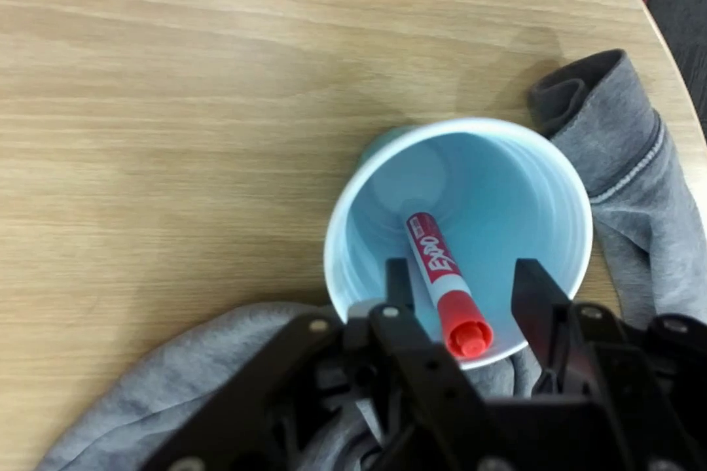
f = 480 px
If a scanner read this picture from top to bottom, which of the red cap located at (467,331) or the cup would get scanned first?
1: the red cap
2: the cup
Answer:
2
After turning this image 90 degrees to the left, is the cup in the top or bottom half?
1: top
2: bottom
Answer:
1
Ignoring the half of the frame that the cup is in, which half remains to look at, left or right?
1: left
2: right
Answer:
1
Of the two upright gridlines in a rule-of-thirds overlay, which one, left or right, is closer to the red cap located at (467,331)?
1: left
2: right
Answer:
2
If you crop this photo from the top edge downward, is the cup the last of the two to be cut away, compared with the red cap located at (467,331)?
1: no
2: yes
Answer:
1
